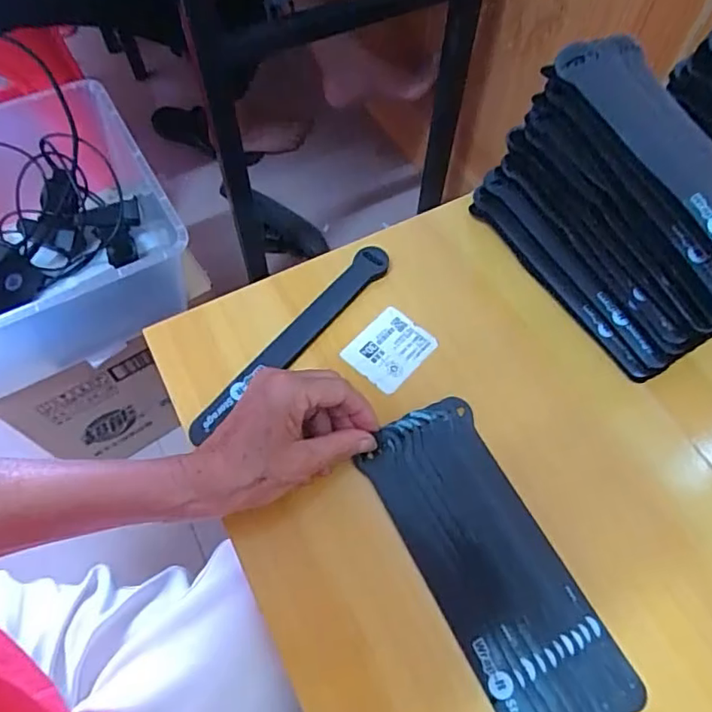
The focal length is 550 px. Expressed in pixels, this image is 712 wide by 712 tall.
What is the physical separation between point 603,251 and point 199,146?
1.072 metres

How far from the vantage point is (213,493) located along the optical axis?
1.024 ft

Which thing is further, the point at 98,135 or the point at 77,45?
the point at 77,45

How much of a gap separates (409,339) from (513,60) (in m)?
0.630

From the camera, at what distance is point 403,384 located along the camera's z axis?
0.394 meters

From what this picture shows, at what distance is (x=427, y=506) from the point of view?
354 mm

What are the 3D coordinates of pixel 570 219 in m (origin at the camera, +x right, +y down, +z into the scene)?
(0.162, -0.104, 0.408)

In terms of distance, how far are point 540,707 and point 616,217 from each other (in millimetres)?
307

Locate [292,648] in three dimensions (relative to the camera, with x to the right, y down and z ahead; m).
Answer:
(-0.036, 0.164, 0.324)

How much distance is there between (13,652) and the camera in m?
0.358

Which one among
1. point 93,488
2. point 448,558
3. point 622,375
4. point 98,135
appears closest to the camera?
point 93,488

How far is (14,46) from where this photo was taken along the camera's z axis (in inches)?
26.35

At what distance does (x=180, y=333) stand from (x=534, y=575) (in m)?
0.292

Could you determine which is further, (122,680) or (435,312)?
(435,312)

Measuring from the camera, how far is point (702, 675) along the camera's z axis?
1.026 feet

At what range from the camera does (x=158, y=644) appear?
0.361 metres

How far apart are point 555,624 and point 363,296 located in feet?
0.830

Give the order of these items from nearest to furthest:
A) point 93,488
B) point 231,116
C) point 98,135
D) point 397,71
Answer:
point 93,488 < point 98,135 < point 397,71 < point 231,116

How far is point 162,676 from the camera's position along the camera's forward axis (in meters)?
0.347

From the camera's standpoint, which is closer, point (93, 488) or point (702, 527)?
point (93, 488)

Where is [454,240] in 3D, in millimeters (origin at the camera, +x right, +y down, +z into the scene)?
(85, -99, 465)

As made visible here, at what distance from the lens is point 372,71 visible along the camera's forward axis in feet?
3.020

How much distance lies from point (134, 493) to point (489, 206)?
0.341 metres
